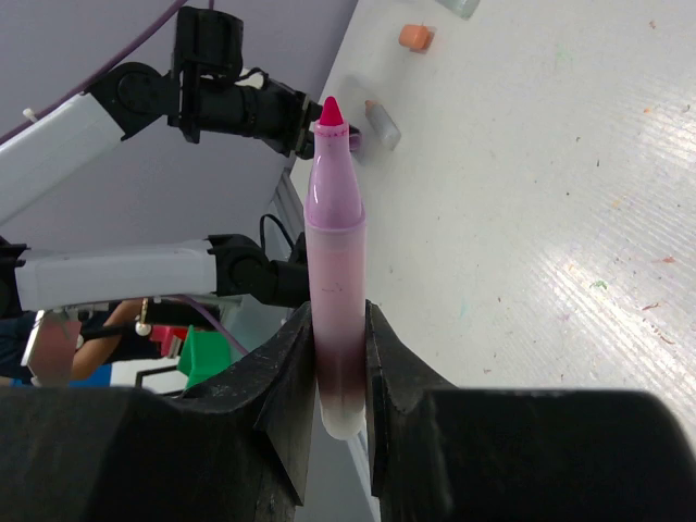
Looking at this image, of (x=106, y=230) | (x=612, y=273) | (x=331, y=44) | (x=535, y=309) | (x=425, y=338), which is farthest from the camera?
(x=106, y=230)

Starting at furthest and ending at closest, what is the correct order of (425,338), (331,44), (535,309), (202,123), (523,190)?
(331,44), (202,123), (425,338), (523,190), (535,309)

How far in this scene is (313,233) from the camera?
0.315 ft

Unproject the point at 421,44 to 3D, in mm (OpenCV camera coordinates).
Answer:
(71, -234, 463)

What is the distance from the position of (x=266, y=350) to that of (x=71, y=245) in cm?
82.5

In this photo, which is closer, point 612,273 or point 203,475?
point 203,475

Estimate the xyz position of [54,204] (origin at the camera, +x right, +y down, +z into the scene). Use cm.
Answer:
(-50.5, -9.0, 70.8)

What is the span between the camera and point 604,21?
0.290m

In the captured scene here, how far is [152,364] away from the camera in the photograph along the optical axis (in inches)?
80.64

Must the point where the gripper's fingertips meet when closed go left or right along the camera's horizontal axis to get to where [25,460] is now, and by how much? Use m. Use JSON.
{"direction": "left", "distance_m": 0.019}

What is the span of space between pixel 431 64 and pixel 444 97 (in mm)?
54

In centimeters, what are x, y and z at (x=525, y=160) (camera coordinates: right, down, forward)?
(13.1, -7.6, 32.9)

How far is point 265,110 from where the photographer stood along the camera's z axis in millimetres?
498

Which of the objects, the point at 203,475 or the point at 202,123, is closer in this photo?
the point at 203,475

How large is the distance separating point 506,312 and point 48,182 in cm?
44.0

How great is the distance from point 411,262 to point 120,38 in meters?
0.531

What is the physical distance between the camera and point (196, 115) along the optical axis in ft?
1.483

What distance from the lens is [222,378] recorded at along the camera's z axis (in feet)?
0.265

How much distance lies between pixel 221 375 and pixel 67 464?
0.053 m

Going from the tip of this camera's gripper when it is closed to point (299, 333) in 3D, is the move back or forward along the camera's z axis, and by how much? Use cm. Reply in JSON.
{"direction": "back", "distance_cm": 3.7}

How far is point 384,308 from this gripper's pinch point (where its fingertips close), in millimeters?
315

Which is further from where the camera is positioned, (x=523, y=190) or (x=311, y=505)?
(x=523, y=190)

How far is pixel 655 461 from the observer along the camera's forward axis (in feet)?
0.106

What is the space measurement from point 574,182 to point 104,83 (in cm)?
42.1

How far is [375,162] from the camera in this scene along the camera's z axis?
1.725 feet

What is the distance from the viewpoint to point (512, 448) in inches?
1.19

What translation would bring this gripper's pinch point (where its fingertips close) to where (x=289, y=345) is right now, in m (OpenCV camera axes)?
(-0.011, 0.002, -0.047)
